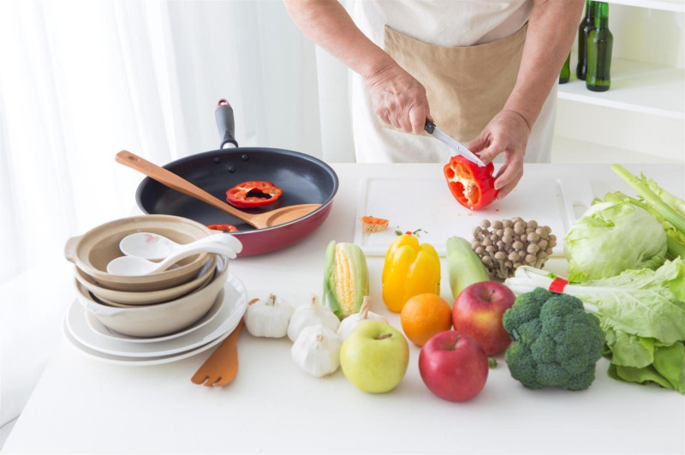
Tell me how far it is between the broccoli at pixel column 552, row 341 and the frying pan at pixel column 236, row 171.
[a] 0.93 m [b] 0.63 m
b
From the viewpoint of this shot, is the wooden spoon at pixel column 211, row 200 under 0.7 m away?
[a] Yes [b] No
b
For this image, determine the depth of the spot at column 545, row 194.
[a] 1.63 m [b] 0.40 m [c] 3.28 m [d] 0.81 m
a
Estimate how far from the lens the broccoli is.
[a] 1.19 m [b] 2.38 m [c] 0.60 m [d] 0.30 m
a
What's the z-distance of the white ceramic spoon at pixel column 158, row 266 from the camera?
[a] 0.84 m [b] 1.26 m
b
